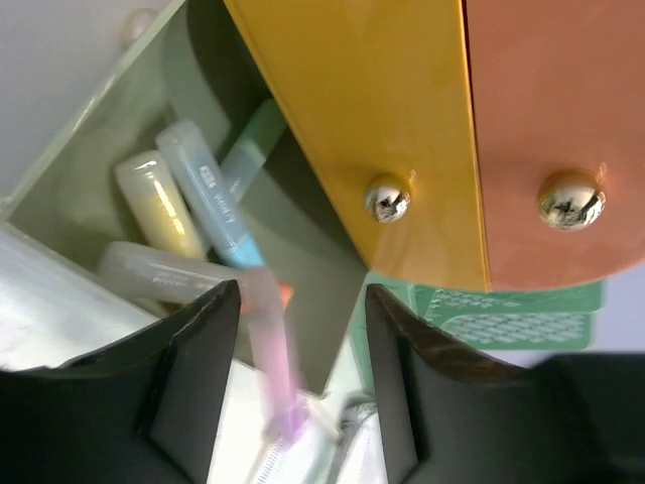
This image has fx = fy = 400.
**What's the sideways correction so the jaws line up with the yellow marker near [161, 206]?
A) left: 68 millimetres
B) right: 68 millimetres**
A)

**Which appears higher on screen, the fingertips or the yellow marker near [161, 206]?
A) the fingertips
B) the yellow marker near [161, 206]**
B)

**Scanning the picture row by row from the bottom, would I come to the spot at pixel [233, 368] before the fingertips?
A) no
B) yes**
B)

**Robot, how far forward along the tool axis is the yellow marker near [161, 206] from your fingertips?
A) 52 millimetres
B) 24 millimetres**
A)

